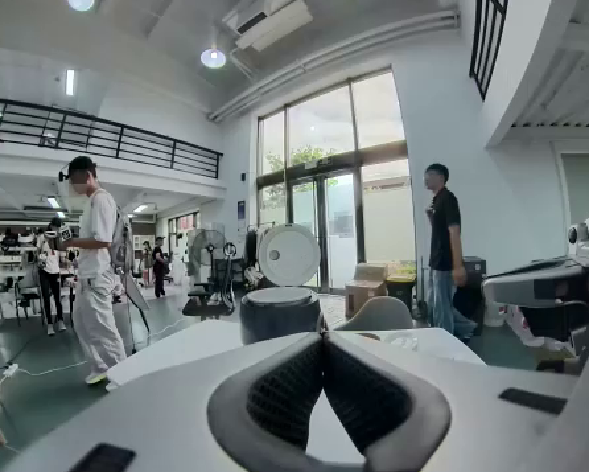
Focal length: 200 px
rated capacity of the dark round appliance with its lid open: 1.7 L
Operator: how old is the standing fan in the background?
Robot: Can't tell from the photo.
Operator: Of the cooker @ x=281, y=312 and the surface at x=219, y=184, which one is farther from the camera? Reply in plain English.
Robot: Between the surface at x=219, y=184 and the cooker @ x=281, y=312, the more distant from the lens is the surface at x=219, y=184.
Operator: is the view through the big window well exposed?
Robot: Not fully, the window area is bright and looks washed out in places.
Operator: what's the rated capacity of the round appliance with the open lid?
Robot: 1.7 L
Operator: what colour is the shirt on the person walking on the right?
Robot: The shirt on the person at the right is black.
